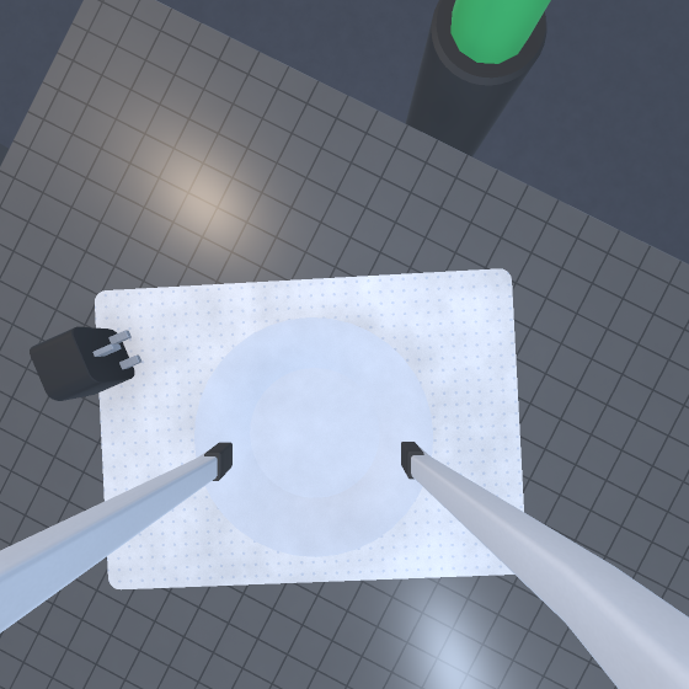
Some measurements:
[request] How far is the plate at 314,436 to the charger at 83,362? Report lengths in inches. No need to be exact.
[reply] Around 7in
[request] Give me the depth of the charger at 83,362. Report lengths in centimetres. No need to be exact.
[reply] Around 19cm
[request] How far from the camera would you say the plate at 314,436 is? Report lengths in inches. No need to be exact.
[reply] Around 9in
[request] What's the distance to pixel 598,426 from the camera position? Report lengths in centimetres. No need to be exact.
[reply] Around 23cm
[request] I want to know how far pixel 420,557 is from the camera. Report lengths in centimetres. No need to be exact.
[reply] Around 23cm
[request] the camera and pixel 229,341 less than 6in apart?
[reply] No
